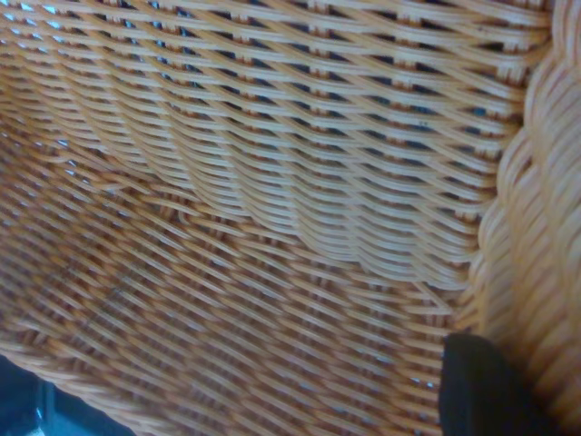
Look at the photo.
range to the spot at (521, 417) - 3.5 inches.
